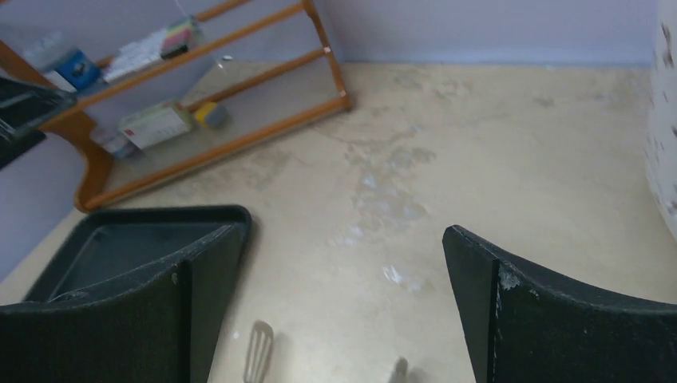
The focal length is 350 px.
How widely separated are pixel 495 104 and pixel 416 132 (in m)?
0.108

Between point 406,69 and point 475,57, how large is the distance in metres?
0.106

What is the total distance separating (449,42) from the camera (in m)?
0.530

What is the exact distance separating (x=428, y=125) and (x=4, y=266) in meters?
0.745

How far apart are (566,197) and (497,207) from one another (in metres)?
0.065

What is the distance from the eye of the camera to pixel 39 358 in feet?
0.181

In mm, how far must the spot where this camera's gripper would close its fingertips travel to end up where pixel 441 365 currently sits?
208

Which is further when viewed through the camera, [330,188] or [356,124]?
[356,124]

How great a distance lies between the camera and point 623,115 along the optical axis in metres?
0.376

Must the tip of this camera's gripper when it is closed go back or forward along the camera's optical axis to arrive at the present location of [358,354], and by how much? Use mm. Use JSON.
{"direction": "forward", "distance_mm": 169}

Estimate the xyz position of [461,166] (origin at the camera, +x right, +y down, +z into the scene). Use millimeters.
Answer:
(137, -35, 406)

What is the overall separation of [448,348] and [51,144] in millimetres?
732

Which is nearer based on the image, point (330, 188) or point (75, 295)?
point (75, 295)

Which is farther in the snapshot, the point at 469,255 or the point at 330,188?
the point at 330,188

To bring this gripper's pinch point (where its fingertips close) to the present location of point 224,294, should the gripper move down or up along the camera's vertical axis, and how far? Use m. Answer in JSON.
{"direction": "down", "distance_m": 0.022}

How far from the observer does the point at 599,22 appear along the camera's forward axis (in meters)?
0.414

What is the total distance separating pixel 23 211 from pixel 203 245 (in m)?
0.708

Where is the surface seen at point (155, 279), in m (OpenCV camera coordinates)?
(-0.048, 0.021, 0.087)

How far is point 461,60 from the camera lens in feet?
1.789

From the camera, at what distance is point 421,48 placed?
0.559 meters

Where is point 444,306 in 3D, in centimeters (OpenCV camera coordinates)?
(9.2, 10.3, 31.9)

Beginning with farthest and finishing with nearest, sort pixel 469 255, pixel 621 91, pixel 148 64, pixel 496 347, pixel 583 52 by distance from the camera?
pixel 148 64 > pixel 583 52 > pixel 621 91 > pixel 469 255 > pixel 496 347

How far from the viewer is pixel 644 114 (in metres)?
0.369

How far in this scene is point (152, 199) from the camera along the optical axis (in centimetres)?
56.7

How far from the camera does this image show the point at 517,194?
1.187 feet

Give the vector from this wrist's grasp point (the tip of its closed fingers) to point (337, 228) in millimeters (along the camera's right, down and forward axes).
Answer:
(-7, 23, 263)

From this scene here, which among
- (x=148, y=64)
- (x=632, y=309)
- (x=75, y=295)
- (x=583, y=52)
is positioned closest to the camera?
(x=632, y=309)
